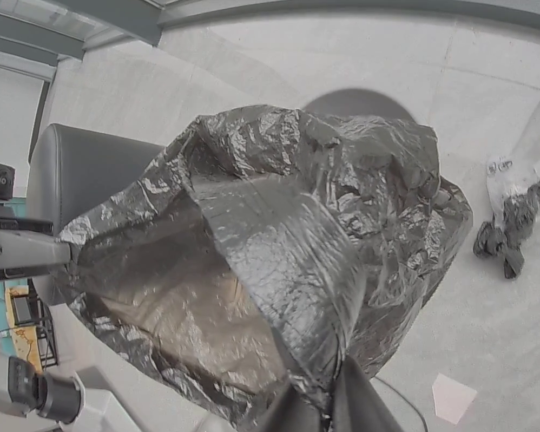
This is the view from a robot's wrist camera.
- Point (x=263, y=74) or point (x=475, y=151), farther from camera?
- point (x=263, y=74)
- Quick one: depth of point (x=494, y=185)? Use cm. No need to be exact. Write numbers in words.
- thirty-five centimetres
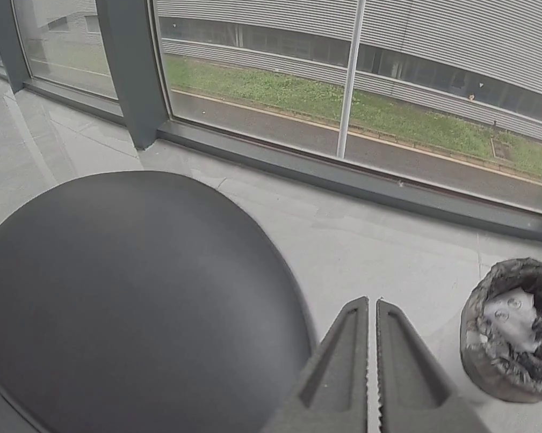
- Point (x=406, y=39) or point (x=305, y=217), farther from camera?
- point (x=305, y=217)
- Quick one: depth of point (x=506, y=226)? Use cm. No need to be exact. Write numbers in words.
- sixty-one centimetres
